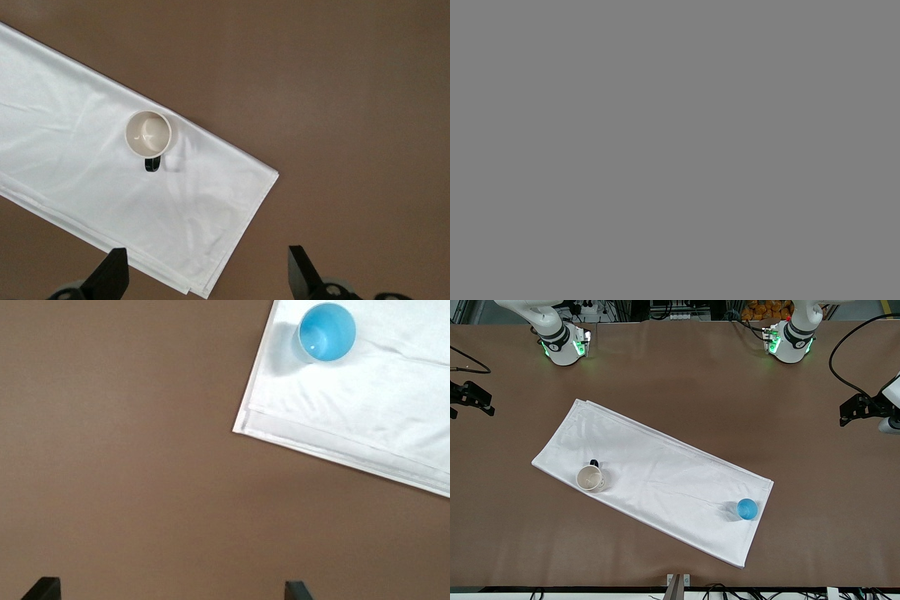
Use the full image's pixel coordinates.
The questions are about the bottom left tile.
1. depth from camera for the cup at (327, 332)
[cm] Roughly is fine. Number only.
56
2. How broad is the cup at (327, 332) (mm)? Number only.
80
